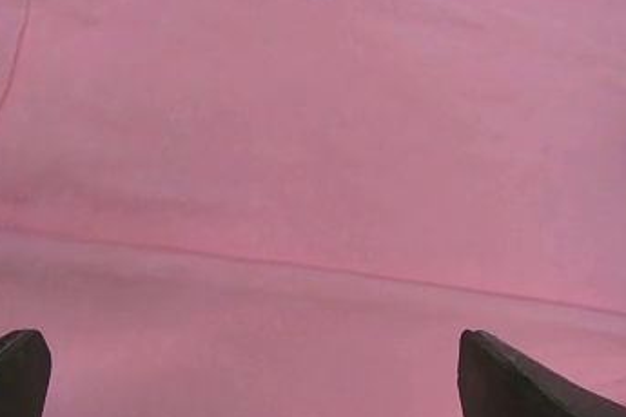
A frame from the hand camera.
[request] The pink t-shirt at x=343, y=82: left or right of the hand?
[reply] right
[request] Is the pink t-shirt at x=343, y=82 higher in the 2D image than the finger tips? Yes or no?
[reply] yes
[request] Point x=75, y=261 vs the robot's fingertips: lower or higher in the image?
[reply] higher
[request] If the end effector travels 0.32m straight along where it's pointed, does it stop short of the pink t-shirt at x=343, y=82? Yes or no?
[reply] no
